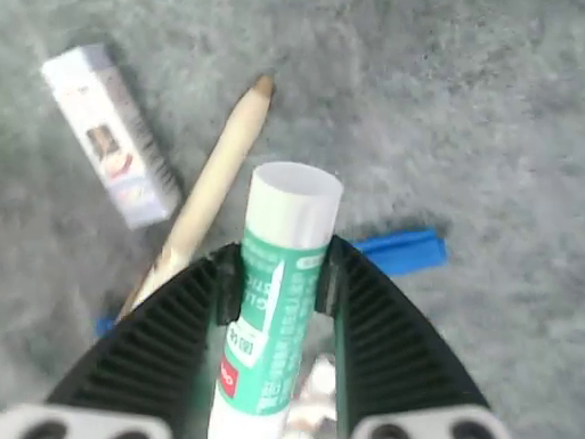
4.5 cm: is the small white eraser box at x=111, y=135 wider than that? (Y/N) N.
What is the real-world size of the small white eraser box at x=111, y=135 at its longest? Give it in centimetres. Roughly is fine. Roughly 6 cm.
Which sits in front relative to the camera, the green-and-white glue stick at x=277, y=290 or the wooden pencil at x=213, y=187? The green-and-white glue stick.
